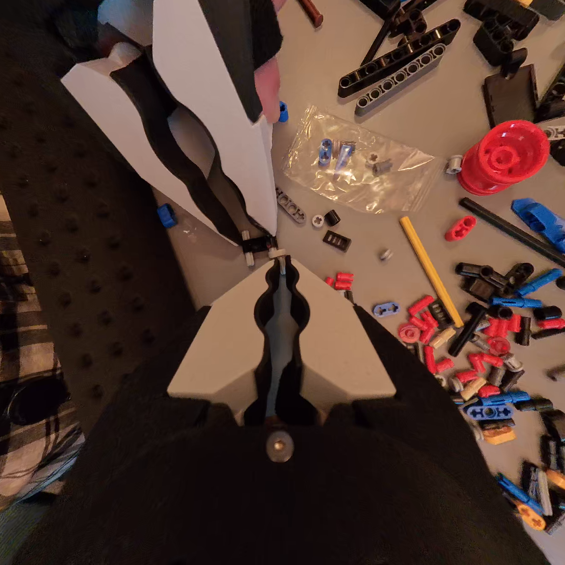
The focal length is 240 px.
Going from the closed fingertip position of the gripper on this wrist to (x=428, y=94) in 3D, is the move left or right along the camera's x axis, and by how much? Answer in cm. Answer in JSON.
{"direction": "right", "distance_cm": 8.8}

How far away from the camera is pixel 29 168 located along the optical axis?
16.1 cm

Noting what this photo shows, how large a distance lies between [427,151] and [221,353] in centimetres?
16.4

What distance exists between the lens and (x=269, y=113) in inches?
4.34

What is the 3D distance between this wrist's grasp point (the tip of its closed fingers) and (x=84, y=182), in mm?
140

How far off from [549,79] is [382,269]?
0.461 ft

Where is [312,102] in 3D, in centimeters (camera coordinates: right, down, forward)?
(1.9, -11.7, 15.4)

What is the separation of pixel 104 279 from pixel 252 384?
0.140 metres

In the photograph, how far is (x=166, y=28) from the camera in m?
0.077

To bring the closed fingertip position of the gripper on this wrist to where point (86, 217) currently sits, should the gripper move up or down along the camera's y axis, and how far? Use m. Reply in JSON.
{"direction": "up", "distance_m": 0.028}

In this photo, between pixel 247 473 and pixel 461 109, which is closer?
pixel 247 473

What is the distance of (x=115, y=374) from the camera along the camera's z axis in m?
0.153

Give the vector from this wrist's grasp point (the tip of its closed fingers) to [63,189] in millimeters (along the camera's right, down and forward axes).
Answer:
(-146, -47, 5)

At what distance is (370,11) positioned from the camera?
149mm

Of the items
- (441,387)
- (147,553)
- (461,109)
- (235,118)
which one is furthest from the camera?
(461,109)

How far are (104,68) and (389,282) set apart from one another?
169 mm

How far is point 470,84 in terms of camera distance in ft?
0.462

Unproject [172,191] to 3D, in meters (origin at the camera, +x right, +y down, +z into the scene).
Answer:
(-0.057, -0.047, 0.123)

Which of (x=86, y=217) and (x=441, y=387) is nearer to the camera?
(x=441, y=387)

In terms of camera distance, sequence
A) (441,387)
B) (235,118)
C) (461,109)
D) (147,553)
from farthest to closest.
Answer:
(461,109)
(235,118)
(441,387)
(147,553)

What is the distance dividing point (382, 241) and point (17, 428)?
0.885ft

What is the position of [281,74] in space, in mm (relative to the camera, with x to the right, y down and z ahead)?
(-1, -138, 157)

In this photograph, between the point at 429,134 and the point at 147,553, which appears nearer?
the point at 147,553

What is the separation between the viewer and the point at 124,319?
15.2 centimetres

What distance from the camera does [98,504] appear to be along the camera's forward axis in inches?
1.63

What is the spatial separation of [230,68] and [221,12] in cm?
1.3

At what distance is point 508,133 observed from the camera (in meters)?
0.125
